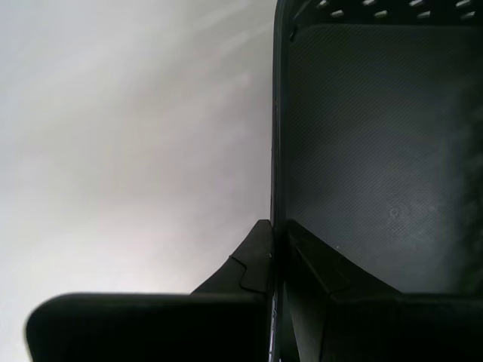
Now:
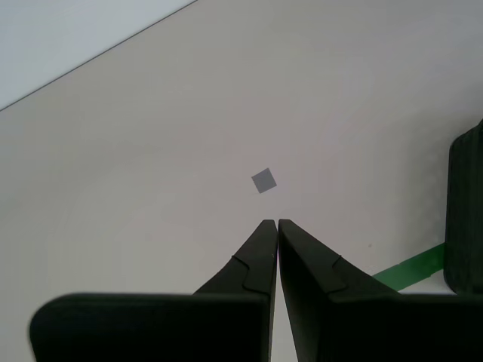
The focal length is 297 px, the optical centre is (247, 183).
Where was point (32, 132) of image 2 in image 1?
out of view
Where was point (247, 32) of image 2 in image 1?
out of view
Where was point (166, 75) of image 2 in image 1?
out of view
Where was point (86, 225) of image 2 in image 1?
out of view
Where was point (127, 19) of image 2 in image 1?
out of view
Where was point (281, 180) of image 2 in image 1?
out of view
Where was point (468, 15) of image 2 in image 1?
out of view
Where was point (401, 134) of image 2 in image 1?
out of view
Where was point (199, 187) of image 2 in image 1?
out of view
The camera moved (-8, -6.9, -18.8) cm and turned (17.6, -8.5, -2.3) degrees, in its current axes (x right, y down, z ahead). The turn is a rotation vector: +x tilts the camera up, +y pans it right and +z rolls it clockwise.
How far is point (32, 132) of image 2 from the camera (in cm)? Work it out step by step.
In image 1: out of view, so can't triangulate
Depth by eye ≈ 40.4 cm
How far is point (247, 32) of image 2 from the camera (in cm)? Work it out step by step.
In image 1: out of view, so can't triangulate
Depth by eye ≈ 36.8 cm
